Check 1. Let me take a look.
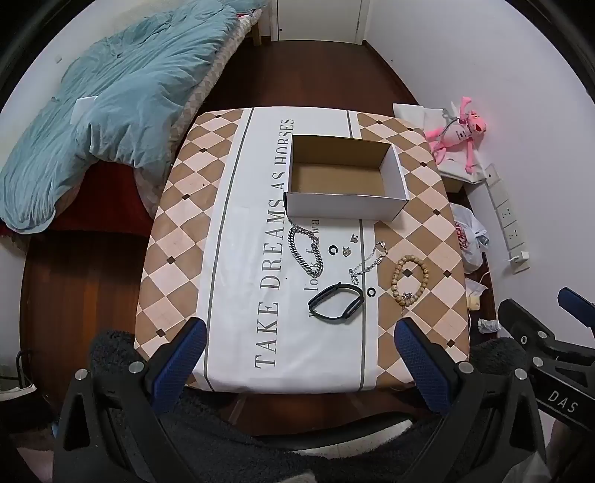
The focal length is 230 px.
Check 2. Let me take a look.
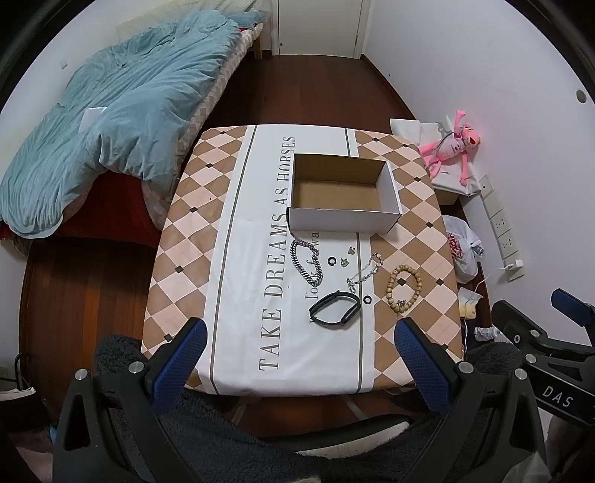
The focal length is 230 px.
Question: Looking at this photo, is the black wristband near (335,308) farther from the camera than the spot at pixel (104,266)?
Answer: no

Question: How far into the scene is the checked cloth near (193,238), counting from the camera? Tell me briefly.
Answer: 0.383m from the camera.

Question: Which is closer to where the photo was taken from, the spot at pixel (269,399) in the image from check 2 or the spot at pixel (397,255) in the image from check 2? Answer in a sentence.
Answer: The spot at pixel (397,255) in the image from check 2 sits closer.

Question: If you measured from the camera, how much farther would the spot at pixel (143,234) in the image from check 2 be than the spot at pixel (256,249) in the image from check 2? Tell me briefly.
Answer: Estimated 0.190m.

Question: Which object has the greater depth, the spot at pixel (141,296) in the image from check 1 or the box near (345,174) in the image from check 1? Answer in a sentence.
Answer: My answer is the box near (345,174) in the image from check 1.

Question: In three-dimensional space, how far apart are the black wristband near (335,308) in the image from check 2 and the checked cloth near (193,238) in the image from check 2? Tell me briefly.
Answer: 0.274m

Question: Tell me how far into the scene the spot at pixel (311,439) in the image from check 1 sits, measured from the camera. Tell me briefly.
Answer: Depth: 0.275m.

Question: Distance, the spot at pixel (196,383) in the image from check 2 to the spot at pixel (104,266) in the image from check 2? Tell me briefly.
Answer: ~0.943m

